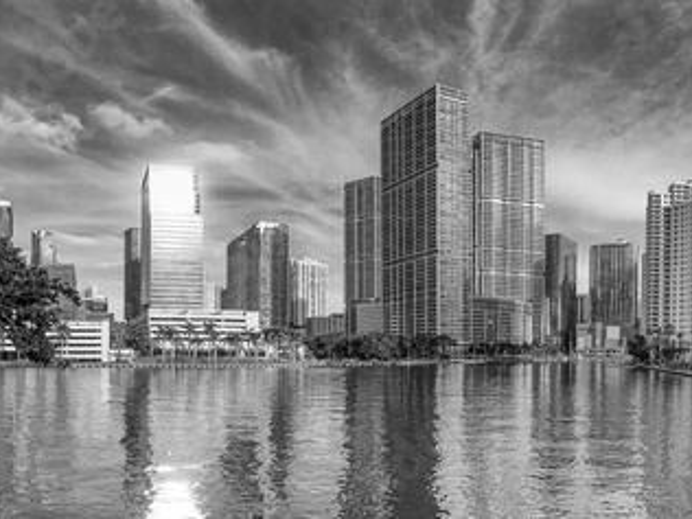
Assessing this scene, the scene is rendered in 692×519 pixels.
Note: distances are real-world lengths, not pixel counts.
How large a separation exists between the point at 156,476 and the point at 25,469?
7.49 meters

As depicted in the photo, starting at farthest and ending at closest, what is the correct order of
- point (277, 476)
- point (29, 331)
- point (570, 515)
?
1. point (277, 476)
2. point (570, 515)
3. point (29, 331)

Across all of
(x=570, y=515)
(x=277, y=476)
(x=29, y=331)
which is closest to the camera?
(x=29, y=331)

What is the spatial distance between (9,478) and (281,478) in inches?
532

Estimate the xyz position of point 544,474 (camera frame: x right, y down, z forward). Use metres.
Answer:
(10.45, 11.36, 55.88)

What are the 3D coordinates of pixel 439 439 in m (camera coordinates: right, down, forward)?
(6.56, 12.75, 74.94)

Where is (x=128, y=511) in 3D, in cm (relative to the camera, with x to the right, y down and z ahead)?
(-911, 1049, 4383)

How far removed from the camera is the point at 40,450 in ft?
214

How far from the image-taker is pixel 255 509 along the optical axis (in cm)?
4487

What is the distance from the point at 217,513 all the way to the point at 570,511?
14.8 metres

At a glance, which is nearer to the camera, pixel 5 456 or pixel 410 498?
pixel 410 498

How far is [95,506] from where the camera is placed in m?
44.7

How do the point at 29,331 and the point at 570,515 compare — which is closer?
the point at 29,331

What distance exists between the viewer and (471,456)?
6439 centimetres

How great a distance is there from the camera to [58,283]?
30.3m

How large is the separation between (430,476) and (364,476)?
11.4 ft

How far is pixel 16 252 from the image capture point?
100ft

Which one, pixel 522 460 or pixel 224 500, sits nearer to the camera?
pixel 224 500

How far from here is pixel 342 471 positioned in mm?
56815

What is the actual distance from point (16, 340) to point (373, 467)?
3223 centimetres

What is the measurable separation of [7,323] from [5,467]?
29.6 metres

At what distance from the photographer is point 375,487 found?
5133 centimetres

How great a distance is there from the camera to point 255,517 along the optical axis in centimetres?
4303
